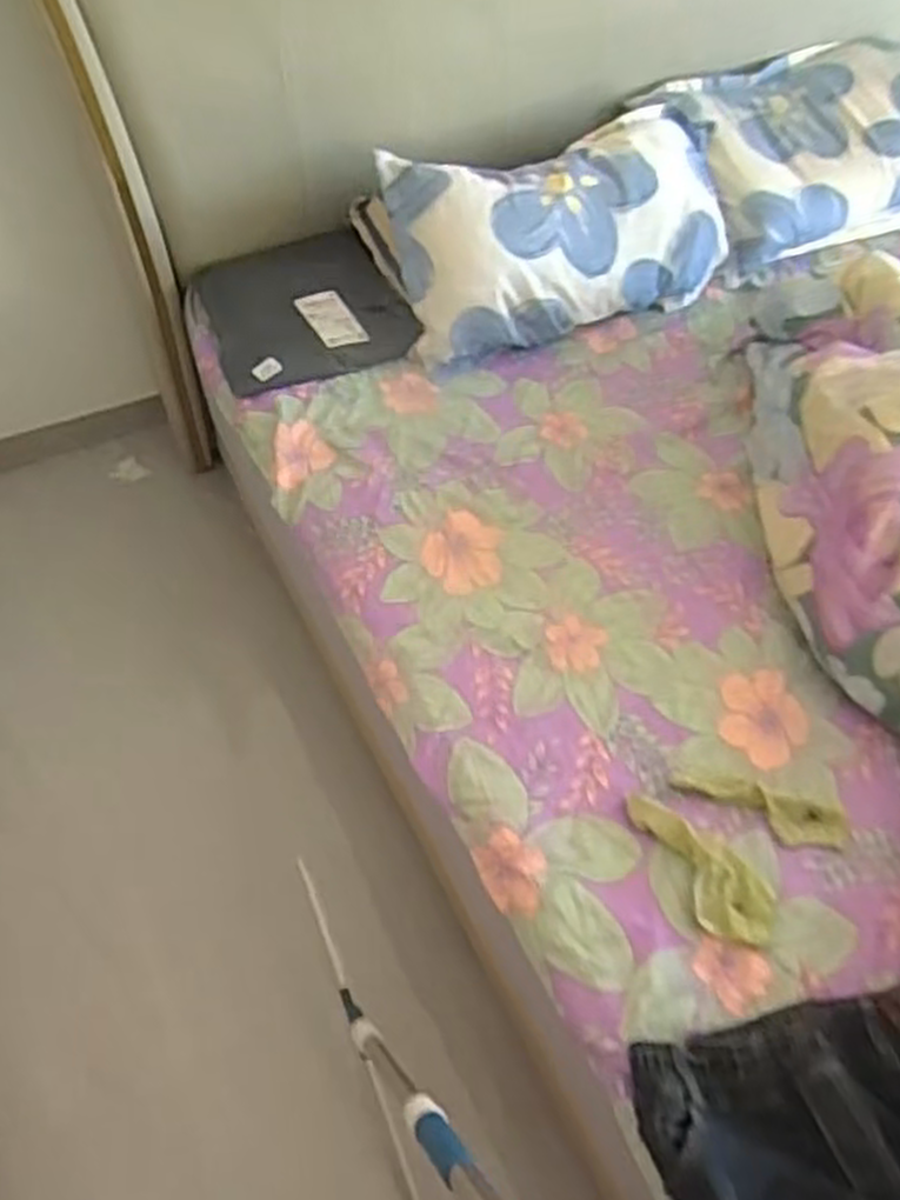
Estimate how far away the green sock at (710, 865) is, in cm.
98.9
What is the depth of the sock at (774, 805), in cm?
102.9
